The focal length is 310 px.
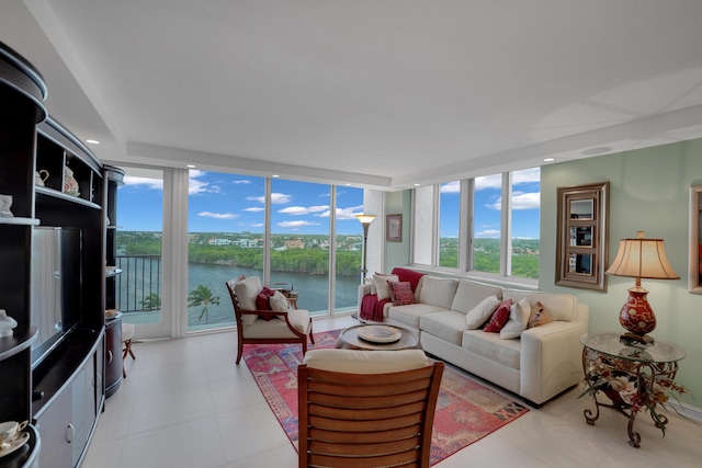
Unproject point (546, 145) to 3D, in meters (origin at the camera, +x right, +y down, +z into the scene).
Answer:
(2.07, -0.94, 3.30)

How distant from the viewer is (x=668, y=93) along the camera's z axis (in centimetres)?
217

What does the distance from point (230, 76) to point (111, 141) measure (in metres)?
1.87

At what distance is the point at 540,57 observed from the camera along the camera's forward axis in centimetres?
178

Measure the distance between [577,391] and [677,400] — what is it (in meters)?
0.70

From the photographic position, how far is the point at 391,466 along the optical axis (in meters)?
1.44

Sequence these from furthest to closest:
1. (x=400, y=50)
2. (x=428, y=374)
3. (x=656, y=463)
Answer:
1. (x=656, y=463)
2. (x=400, y=50)
3. (x=428, y=374)

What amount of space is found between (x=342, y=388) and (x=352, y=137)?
262 cm

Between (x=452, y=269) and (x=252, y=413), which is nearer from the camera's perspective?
(x=252, y=413)

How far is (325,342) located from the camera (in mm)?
4301

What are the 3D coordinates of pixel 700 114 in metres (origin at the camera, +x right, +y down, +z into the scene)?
(2.60, -0.89, 2.32)

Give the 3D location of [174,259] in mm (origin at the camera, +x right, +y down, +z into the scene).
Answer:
(-2470, 354, 4375)

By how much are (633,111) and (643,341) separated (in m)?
1.85

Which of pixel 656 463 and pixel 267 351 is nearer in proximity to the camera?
pixel 656 463

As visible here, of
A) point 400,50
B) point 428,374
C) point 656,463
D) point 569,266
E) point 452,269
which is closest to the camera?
point 428,374

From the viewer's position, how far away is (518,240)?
4.25 meters

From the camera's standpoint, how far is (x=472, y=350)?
3270mm

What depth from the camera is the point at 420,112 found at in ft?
8.61

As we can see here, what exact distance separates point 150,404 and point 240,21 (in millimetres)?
3009

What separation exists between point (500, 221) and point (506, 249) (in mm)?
393

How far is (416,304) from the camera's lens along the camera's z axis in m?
4.64

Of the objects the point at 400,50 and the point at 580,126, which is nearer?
the point at 400,50

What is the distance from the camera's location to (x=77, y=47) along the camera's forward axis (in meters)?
1.74
